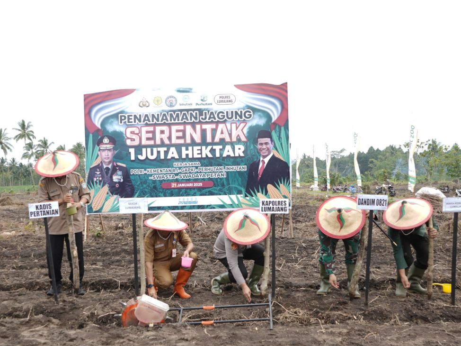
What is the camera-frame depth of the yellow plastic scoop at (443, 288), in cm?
479.3
